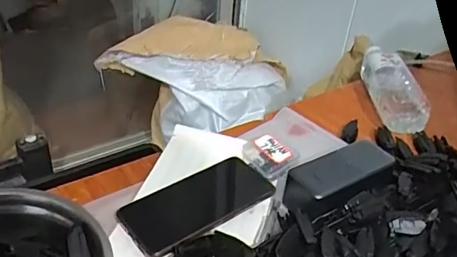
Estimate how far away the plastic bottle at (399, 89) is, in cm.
71.3
